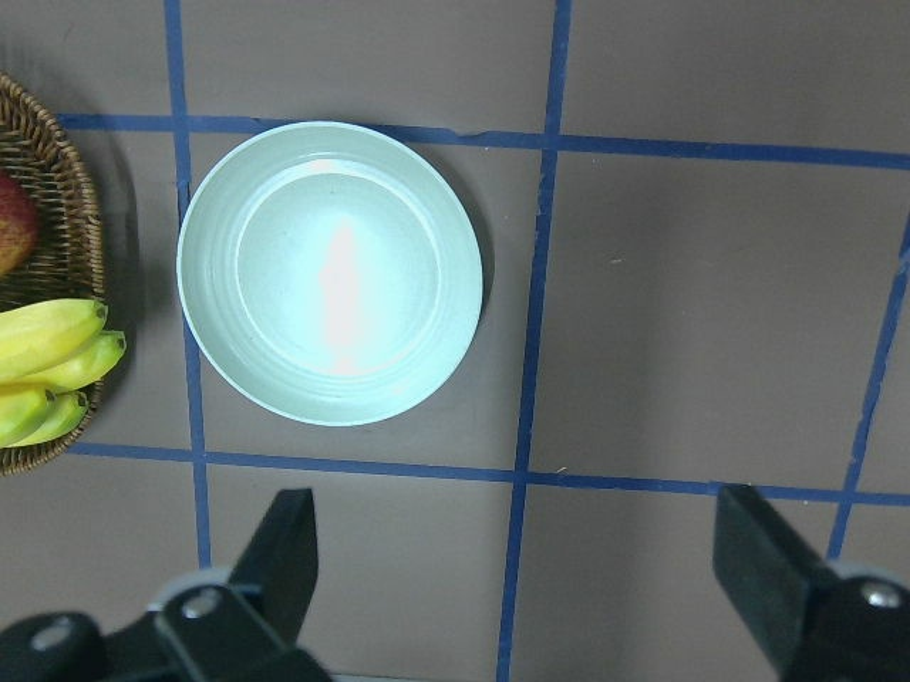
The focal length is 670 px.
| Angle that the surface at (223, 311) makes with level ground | 30 degrees |
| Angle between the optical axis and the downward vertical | 17 degrees |
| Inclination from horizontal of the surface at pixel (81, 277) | 30 degrees |
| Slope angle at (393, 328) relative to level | 2 degrees |
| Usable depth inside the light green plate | 2 centimeters |
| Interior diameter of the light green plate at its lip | 19 centimeters |
